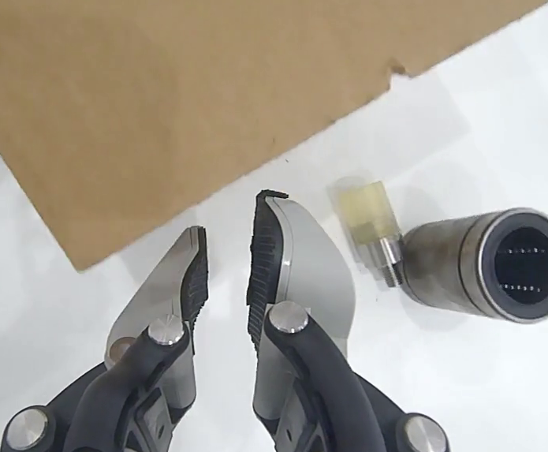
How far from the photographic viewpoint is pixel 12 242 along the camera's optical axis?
0.200m

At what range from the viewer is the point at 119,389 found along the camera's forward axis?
0.069 meters

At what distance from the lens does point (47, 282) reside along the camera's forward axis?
0.203 m

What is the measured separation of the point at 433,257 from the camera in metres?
0.206

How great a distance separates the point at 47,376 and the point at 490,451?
26.5 centimetres

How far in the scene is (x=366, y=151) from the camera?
0.245 meters

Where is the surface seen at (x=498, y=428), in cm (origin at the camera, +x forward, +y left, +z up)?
(25.3, -13.8, -12.6)

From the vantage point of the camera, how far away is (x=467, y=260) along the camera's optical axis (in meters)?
0.182

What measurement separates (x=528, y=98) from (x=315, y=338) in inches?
10.86

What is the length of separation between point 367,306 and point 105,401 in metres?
0.194

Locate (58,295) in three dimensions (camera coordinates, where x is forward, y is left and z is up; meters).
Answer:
(0.204, 0.119, -0.041)

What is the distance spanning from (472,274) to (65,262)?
0.673ft

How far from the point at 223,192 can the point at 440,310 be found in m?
0.150

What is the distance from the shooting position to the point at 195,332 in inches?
8.61

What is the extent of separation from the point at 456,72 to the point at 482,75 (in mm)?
20

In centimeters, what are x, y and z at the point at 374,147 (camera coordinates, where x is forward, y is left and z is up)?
(24.6, -6.3, 4.6)

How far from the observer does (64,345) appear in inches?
8.01

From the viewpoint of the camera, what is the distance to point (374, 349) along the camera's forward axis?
23.9 cm
